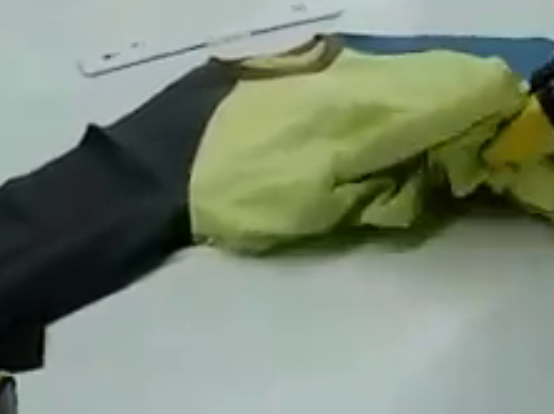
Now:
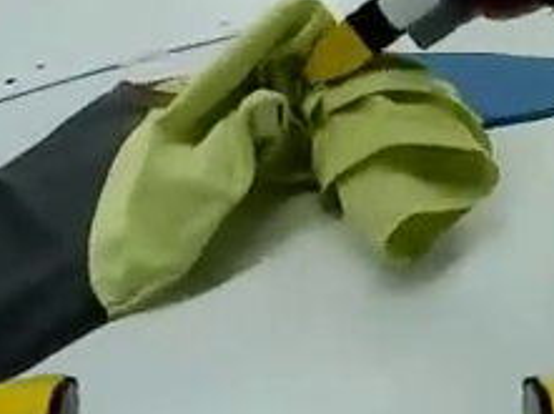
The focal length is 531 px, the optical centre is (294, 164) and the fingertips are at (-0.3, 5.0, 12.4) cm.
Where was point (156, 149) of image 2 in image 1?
[252, 118]
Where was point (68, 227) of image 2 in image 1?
[169, 175]
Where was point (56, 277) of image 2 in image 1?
[157, 215]
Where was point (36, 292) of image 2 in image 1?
[138, 226]
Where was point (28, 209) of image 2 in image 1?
[133, 160]
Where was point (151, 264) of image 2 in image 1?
[252, 215]
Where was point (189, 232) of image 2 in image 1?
[291, 192]
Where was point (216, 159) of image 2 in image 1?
[318, 135]
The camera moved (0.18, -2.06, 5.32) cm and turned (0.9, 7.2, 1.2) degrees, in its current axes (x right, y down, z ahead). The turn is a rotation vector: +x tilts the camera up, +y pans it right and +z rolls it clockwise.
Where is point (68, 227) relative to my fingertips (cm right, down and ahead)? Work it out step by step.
Same point in image 1: (169, 175)
Lens distortion: too large to triangulate
Depth ≈ 26.4 cm
Right of the camera ≈ -12.0 cm
Down from the camera ≈ 3.3 cm
Offset = (right, down, depth) - fingertips = (-12.0, 3.3, 26.4) - (-0.3, 5.0, 12.4) = (-11.7, -1.7, 14.0) cm
Between the fingers? no
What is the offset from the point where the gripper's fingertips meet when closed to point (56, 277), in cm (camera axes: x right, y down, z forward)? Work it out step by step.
Same point in image 1: (157, 215)
Lens distortion: too large to triangulate
Depth ≈ 23.4 cm
Right of the camera ≈ -11.5 cm
Down from the camera ≈ 5.4 cm
Offset = (right, down, depth) - fingertips = (-11.5, 5.4, 23.4) - (-0.3, 5.0, 12.4) = (-11.2, 0.4, 11.0) cm
Between the fingers? no
